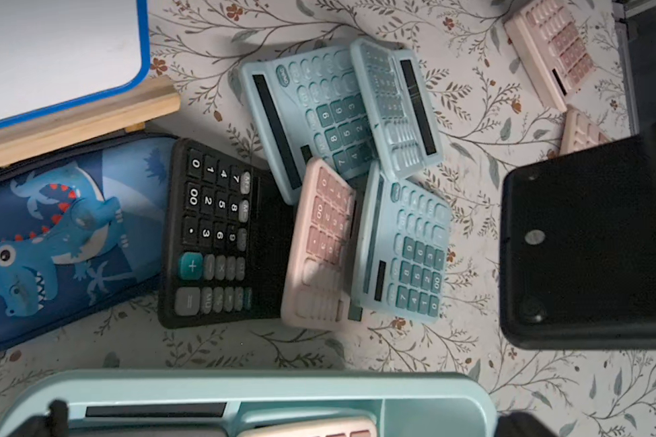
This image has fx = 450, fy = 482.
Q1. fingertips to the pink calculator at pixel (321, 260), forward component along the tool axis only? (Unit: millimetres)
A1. Roughly 229 millimetres.

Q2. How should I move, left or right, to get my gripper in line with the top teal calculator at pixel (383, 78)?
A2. Right.

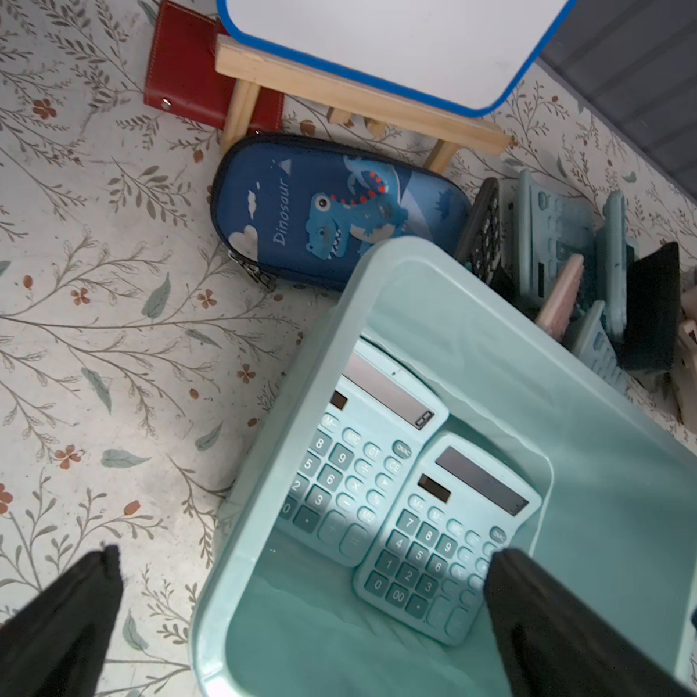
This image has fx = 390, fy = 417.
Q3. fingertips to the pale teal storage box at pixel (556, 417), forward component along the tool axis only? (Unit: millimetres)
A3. Roughly 167 millimetres.

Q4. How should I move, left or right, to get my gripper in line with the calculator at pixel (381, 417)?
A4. Right.

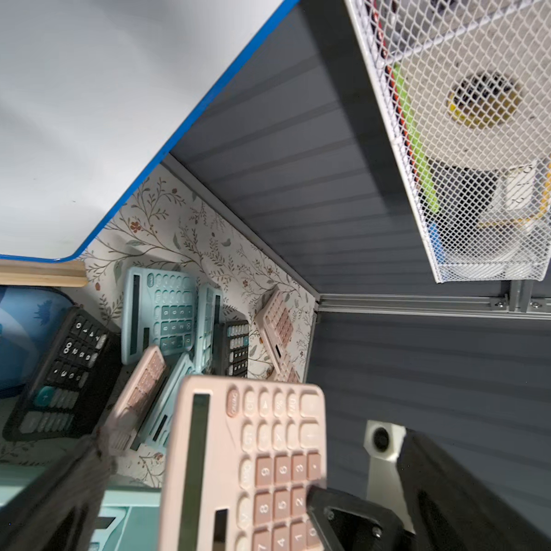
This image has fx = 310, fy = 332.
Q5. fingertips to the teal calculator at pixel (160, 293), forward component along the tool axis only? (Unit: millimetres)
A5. Roughly 328 millimetres.

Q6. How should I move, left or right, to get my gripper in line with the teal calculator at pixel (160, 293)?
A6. Left.

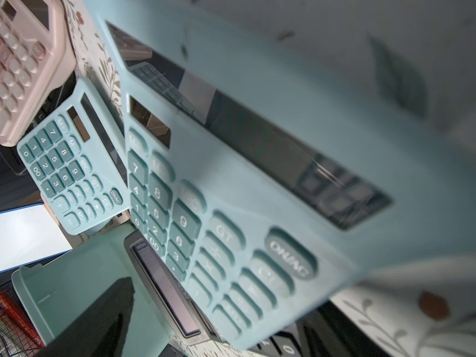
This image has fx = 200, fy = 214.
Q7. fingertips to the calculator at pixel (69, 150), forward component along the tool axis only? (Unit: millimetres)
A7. Roughly 139 millimetres.

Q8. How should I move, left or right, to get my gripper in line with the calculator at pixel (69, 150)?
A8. Left.

